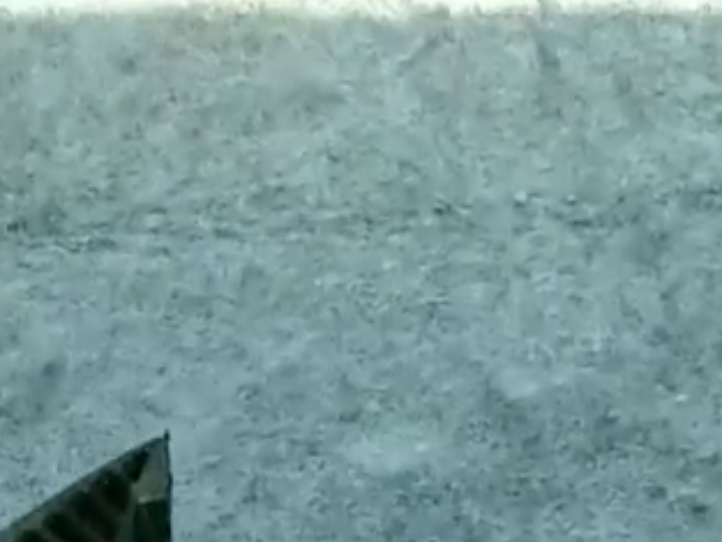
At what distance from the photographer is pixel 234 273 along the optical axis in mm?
271

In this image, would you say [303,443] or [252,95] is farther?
[252,95]

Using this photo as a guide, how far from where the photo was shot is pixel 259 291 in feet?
0.888

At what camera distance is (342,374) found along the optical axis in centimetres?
26.7

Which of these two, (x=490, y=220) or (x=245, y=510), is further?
(x=490, y=220)

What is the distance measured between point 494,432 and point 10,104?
0.510ft

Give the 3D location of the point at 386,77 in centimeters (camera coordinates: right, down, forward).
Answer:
(0.6, -5.2, 28.8)

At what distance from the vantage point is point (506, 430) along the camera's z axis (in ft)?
0.875

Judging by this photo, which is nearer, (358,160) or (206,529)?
(206,529)

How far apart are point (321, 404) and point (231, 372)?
0.080ft

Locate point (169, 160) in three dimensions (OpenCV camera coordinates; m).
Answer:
(-0.051, -0.030, 0.278)

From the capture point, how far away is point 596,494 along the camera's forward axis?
26.5cm

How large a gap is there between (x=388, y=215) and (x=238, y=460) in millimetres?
75

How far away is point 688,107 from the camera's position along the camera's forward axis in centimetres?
29.2

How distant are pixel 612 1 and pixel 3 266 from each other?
179mm

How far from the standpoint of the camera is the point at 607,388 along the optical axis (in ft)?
0.890

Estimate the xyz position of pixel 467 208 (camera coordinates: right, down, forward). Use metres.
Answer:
(0.027, -0.016, 0.280)

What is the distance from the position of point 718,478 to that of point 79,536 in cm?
19.9

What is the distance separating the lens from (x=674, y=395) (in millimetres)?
272

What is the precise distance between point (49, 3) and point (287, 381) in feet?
0.410

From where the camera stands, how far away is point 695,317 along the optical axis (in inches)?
10.92
